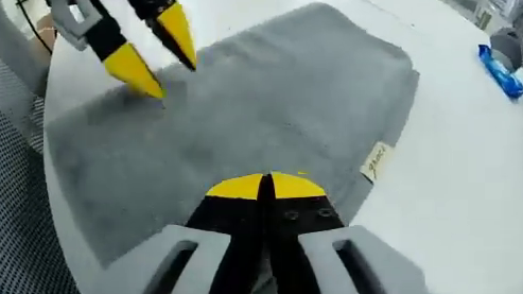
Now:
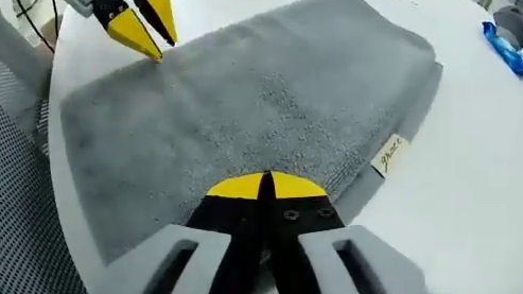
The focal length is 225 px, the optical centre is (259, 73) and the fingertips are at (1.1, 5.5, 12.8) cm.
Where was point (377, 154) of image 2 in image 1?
[364, 161]
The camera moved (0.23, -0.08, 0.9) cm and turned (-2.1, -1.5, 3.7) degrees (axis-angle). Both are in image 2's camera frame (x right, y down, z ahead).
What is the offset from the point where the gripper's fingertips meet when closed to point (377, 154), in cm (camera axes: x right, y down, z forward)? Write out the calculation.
In image 1: (364, 161)
Lens distortion: too large to triangulate
Depth by eye ≈ 13.4 cm
Right of the camera ≈ 8.2 cm
Down from the camera ≈ 5.7 cm
Offset = (right, down, depth) − fingertips = (8.2, 5.7, 13.4) − (1.1, 5.5, 12.8) = (7.1, 0.2, 0.6) cm
Would the fingertips close on that exact spot? no
